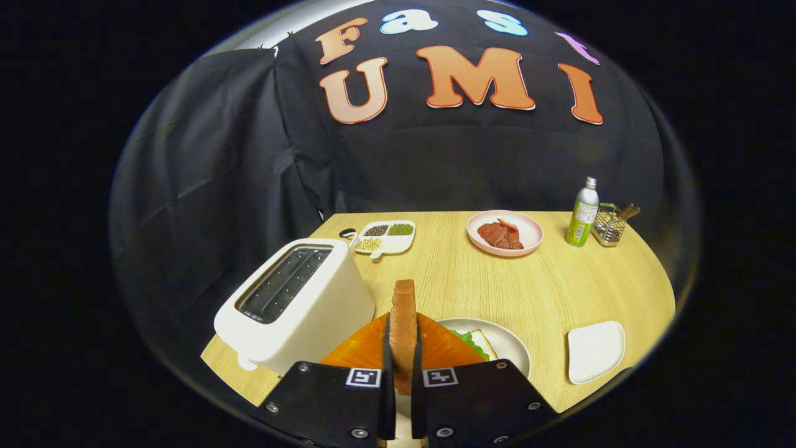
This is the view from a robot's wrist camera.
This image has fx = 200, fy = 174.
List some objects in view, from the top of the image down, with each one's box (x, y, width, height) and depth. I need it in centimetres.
1. orange letter: [320, 57, 67, 67], 65.4 cm
2. pink plate: [466, 210, 78, 47], 47.0 cm
3. white divided dish: [351, 220, 66, 39], 50.5 cm
4. red meat slice: [478, 223, 46, 27], 45.1 cm
5. white toaster: [214, 238, 161, 137], 17.5 cm
6. white round plate: [437, 318, 94, 60], 21.5 cm

